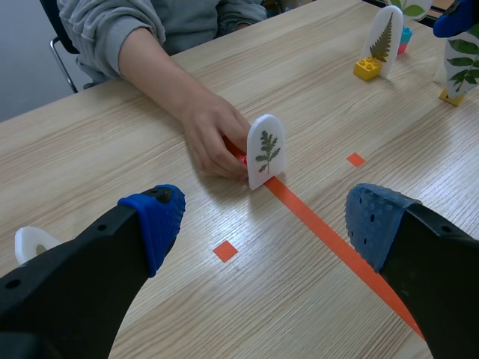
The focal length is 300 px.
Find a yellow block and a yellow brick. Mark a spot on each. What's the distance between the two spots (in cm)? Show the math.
Yellow block: pixel (456, 101), depth ≈ 46.1 cm
Yellow brick: pixel (367, 67), depth ≈ 49.7 cm
Difference in the image plane ≈ 14.5 cm
Depth difference = 49.7 - 46.1 = 3.6 cm
Total distance = √(difference in the image plane² + depth difference²) = √(14.5² + 3.6²) = 14.9 cm
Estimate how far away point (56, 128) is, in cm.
44.8
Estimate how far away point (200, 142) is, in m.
0.369
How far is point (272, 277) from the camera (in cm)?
30.5
